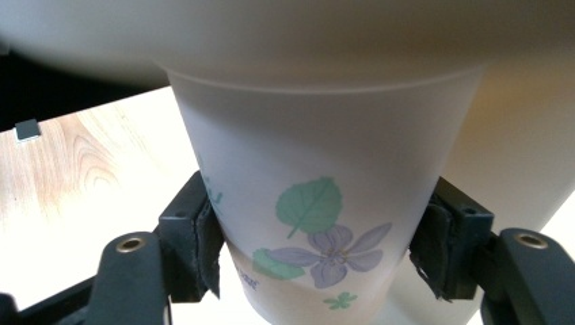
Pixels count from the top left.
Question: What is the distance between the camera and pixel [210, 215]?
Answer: approximately 0.076 m

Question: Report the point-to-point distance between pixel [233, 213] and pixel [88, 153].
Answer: approximately 0.315 m

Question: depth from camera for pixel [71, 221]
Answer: approximately 0.234 m

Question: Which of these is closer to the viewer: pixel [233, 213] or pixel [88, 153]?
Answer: pixel [233, 213]

